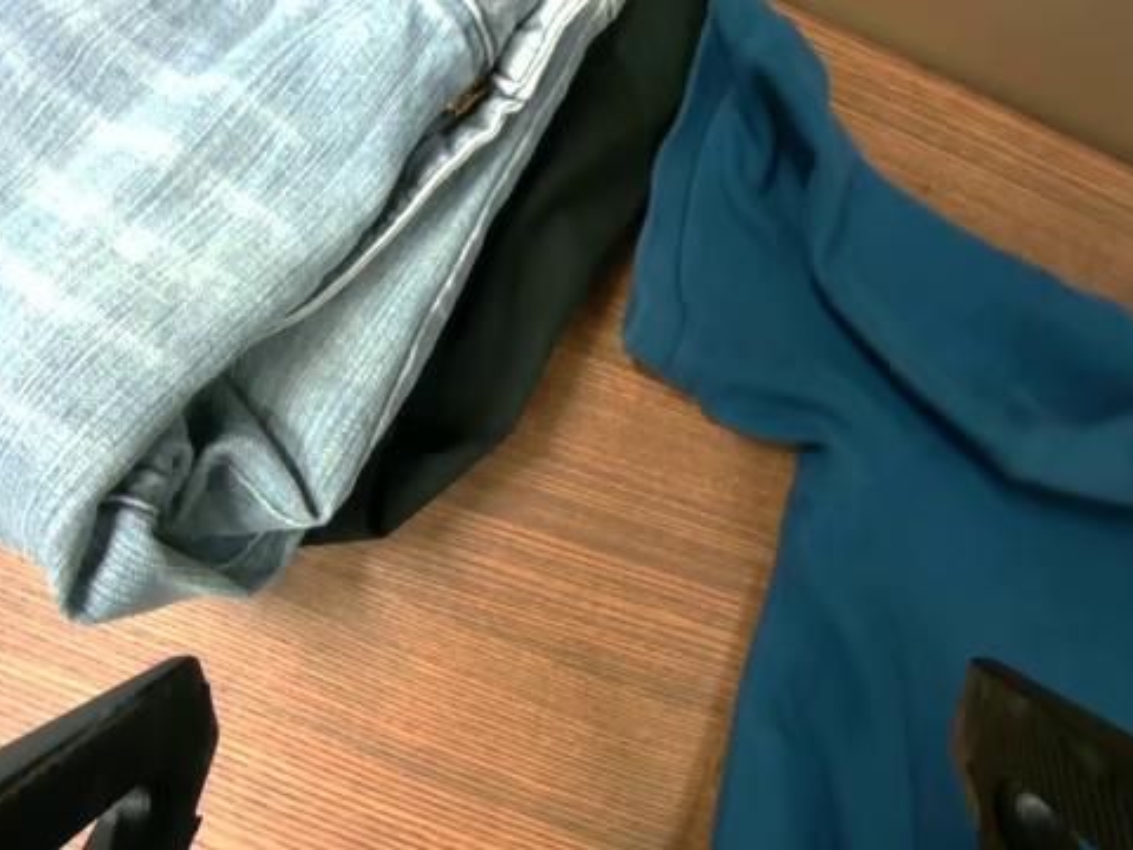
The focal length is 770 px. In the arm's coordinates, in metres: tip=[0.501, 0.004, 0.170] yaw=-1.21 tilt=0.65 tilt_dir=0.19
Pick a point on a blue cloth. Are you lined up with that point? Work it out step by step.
Blue cloth: pixel (1068, 497)
Going straight down, the gripper lands at: (515, 610)
Offset right in the picture ≈ 0.211 m
Offset up in the picture ≈ 0.044 m
Picture right, in the arm's axes = (cos(yaw), sin(yaw)) = (cos(-1.21), sin(-1.21)) = (0.353, -0.936)
Picture up, in the arm's axes = (-sin(yaw), cos(yaw)) = (0.936, 0.353)
Move = offset right · picture right + offset up · picture up = 0.211 · (0.353, -0.936) + 0.044 · (0.936, 0.353) = (0.116, -0.182) m
Goal = tip + move = (0.501, 0.004) + (0.116, -0.182) = (0.617, -0.178) m
Distance to move = √(0.116² + (-0.182)²) = 0.216 m
Lined up (within 0.02 m)? 0.216 ≥ 0.02, so no
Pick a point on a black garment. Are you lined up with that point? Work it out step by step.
Black garment: pixel (565, 225)
Going straight down, the gripper lands at: (515, 610)
Offset right in the picture ≈ 0.011 m
Offset up in the picture ≈ 0.127 m
Picture right, in the arm's axes = (cos(yaw), sin(yaw)) = (cos(-1.21), sin(-1.21)) = (0.353, -0.936)
Picture up, in the arm's axes = (-sin(yaw), cos(yaw)) = (0.936, 0.353)
Move = offset right · picture right + offset up · picture up = 0.011 · (0.353, -0.936) + 0.127 · (0.936, 0.353) = (0.123, 0.035) m
Goal = tip + move = (0.501, 0.004) + (0.123, 0.035) = (0.624, 0.039) m
Distance to move = √(0.123² + 0.035²) = 0.128 m
Lined up (within 0.02 m)? 0.128 ≥ 0.02, so no
